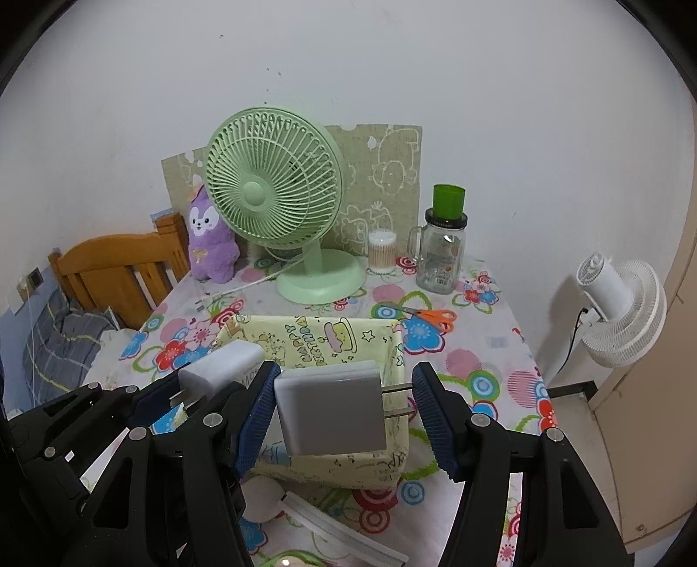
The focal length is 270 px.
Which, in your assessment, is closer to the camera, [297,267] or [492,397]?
[492,397]

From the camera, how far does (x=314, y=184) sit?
0.305 meters

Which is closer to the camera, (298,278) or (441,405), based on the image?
(441,405)

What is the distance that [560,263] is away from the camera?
0.542 m

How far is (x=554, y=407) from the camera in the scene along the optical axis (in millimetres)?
916

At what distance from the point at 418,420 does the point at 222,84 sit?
2.235 ft

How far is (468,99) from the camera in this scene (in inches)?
14.44

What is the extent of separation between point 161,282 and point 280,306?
48.3 cm

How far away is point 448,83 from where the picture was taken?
0.354m

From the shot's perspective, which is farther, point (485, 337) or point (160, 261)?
point (160, 261)

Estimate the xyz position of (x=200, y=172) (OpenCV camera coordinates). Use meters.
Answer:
(-0.336, -0.290, 0.502)

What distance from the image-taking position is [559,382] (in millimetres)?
892

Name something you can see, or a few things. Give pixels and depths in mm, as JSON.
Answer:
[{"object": "bigger grey plug", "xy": [331, 408], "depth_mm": 103}, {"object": "flowery table", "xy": [479, 384], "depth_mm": 310}, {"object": "green fan", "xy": [275, 196], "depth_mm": 311}, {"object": "yellow box", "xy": [305, 336], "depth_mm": 298}]

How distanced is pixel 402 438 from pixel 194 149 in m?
0.652

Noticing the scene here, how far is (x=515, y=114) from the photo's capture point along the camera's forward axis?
1.184 feet

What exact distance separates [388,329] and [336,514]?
20.4 centimetres

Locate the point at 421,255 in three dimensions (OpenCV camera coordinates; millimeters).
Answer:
(129, -75, 449)

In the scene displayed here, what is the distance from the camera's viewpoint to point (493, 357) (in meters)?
0.342
